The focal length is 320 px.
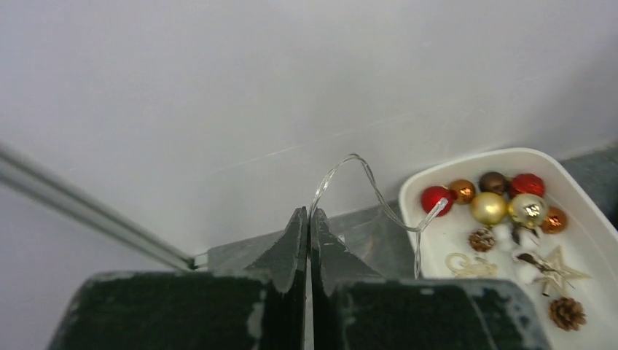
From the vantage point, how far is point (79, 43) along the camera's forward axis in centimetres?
28.8

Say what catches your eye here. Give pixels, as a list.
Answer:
- thin wire (379, 197)

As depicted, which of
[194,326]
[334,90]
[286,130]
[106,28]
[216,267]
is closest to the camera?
[194,326]

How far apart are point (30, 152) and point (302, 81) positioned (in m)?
0.339

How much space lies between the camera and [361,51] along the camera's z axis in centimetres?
35.2

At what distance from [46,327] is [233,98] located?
0.358m

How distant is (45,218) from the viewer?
0.414m

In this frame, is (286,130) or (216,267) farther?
(216,267)

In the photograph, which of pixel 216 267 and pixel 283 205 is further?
pixel 216 267

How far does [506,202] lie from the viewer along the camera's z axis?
56.7 centimetres

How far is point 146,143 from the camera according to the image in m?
0.401

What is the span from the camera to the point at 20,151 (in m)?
0.372

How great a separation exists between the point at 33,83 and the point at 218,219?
1.111ft

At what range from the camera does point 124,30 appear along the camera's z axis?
287mm

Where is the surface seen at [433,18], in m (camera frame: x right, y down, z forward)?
(0.128, -0.170, 0.336)

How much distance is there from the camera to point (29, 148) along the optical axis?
0.371m

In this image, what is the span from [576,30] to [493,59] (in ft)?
0.331

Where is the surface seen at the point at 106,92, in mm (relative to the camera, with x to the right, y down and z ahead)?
(-221, -90, 333)
